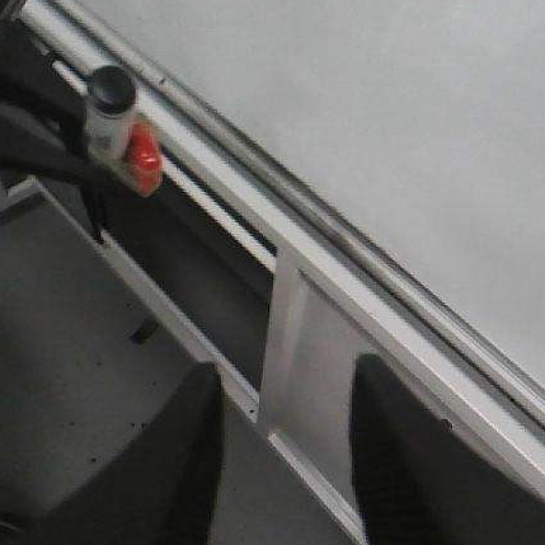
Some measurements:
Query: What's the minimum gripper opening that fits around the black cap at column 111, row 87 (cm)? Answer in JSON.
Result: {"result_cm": 1.5}
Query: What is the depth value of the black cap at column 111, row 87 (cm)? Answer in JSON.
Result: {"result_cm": 21.2}
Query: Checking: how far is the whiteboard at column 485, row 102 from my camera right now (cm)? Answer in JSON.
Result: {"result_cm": 22.6}
